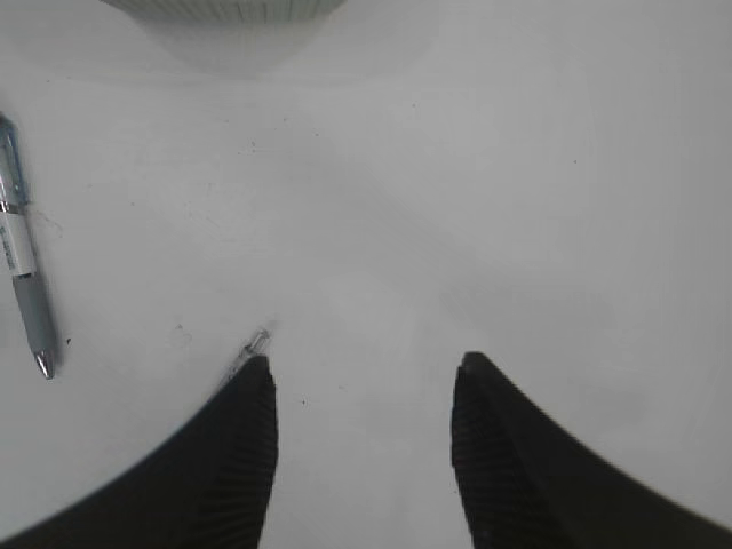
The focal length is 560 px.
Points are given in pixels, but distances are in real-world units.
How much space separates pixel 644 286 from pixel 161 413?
28.9 centimetres

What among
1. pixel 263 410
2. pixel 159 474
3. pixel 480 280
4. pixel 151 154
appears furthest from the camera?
pixel 480 280

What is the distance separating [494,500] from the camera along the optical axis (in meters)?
0.089

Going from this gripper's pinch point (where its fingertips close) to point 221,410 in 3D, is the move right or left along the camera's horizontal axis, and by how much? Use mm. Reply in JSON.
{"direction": "left", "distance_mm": 23}

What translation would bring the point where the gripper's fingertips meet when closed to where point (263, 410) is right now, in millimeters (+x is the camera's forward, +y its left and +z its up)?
(-22, 17, -2)

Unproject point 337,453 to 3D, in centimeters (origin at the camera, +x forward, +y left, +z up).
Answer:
(32.6, 1.8, -11.6)

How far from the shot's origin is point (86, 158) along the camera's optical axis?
0.957 feet

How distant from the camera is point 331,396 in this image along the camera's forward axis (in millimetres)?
322

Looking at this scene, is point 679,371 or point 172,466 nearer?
point 172,466

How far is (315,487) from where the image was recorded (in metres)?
0.326

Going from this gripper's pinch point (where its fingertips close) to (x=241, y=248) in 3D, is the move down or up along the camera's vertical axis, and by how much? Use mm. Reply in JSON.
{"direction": "up", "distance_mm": 28}

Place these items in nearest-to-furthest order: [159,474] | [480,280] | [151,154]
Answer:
[159,474] < [151,154] < [480,280]

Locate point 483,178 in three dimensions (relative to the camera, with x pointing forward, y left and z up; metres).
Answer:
(0.321, -0.066, 0.042)

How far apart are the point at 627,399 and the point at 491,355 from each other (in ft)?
0.303

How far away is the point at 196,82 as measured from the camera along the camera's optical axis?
295mm

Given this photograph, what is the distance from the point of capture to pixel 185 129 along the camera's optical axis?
29.7 centimetres

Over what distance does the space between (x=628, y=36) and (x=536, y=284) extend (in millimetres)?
151

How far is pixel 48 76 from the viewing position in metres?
0.285

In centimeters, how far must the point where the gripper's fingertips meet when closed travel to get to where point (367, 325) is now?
20.0

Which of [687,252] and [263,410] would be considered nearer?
[263,410]

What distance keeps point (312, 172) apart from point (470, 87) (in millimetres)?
100

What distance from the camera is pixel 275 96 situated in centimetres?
30.1

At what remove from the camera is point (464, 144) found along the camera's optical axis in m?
0.318

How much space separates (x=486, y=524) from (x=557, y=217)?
0.854ft

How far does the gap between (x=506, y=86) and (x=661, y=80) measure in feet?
0.308

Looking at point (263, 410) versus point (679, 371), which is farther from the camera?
point (679, 371)

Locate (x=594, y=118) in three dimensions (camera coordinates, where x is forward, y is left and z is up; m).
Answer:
(0.326, -0.130, 0.078)
